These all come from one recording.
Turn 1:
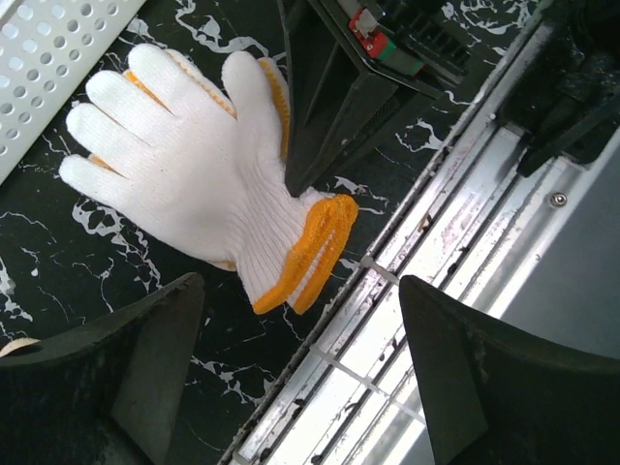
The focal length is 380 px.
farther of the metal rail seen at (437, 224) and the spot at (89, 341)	the metal rail seen at (437, 224)
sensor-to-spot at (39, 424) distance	6.1 centimeters
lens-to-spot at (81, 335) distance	8.6 centimeters
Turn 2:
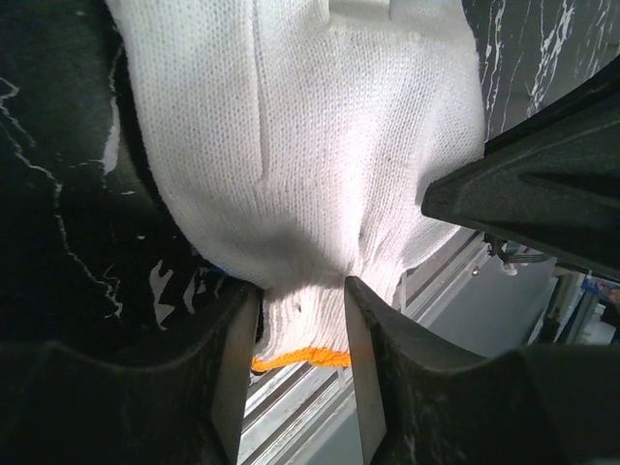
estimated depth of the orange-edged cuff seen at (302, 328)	15.1 centimeters
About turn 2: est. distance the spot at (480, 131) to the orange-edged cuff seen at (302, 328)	10.1 centimeters
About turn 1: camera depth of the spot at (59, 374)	6.4 centimeters
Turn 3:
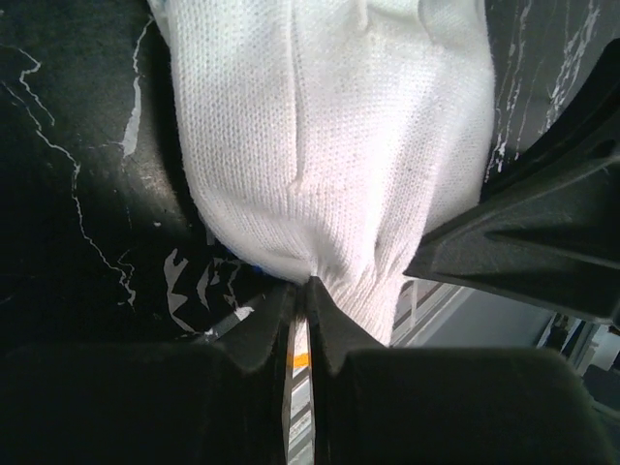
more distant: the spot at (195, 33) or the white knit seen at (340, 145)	the white knit seen at (340, 145)
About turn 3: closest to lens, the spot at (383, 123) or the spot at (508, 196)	the spot at (383, 123)
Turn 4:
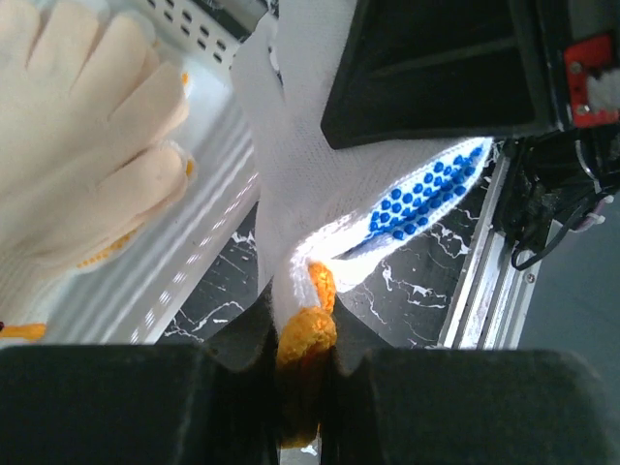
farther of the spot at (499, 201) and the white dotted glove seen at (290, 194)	the spot at (499, 201)
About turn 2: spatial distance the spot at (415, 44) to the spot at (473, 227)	7.0 centimeters
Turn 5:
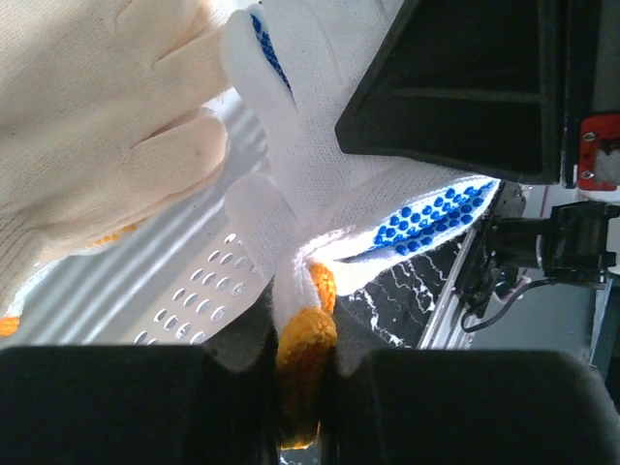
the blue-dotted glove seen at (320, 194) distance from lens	14.4 centimeters
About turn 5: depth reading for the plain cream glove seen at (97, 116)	17.6 centimeters
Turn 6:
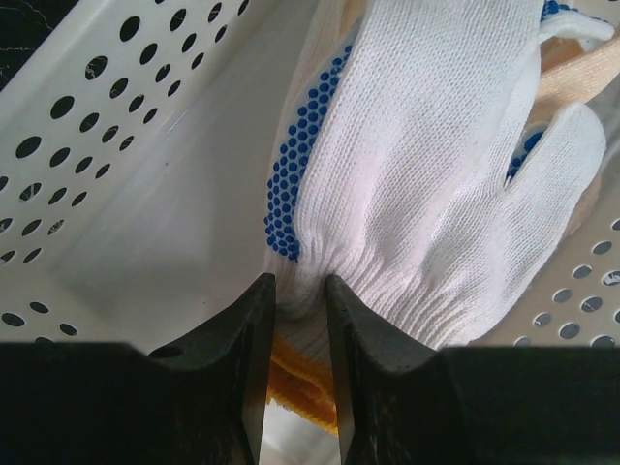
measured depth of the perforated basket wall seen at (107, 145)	14.0 centimeters
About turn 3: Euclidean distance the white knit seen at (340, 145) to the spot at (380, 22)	3.8 centimeters
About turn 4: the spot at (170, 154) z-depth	25.8 centimeters
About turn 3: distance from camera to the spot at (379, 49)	11.1 centimeters
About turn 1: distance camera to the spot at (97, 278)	28.2 centimeters
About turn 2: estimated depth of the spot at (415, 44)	11.7 centimeters
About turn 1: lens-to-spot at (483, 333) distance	8.7 centimeters
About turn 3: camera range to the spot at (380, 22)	11.1 centimeters
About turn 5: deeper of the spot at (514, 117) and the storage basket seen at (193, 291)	the storage basket seen at (193, 291)
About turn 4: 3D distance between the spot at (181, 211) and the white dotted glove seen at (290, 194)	15.6 centimeters
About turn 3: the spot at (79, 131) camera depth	8.8 centimeters
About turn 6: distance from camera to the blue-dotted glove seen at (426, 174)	12.5 centimeters
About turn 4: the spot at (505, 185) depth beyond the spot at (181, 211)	12.3 centimeters
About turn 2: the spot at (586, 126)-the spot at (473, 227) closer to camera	the spot at (586, 126)
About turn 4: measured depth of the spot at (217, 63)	29.1 centimeters
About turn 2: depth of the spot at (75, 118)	9.1 centimeters
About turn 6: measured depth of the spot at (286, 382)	13.5 centimeters
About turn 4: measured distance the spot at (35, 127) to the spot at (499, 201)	41.5 centimeters
